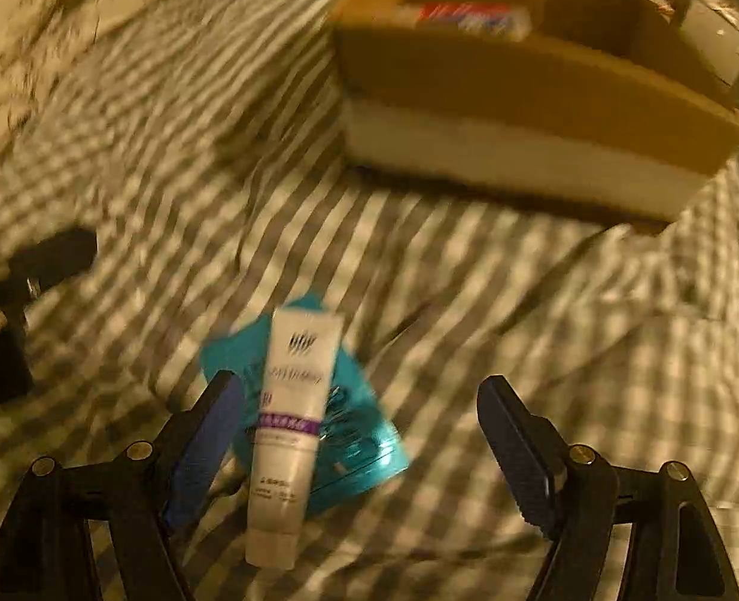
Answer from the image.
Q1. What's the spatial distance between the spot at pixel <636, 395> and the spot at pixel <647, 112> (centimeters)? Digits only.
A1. 12.2

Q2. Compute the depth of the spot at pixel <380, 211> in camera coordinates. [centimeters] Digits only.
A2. 20.0

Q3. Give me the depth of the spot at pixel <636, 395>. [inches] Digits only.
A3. 4.8

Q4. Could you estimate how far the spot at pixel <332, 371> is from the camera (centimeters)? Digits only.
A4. 16.0

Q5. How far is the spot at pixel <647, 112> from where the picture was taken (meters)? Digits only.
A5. 0.112

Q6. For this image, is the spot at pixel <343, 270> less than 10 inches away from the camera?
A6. Yes.

